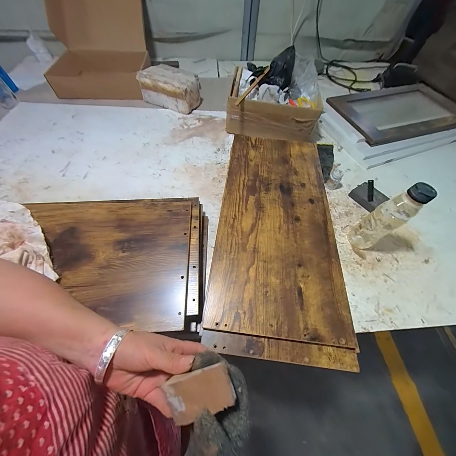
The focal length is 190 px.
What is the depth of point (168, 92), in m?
0.76
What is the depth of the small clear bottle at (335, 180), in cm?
61.3
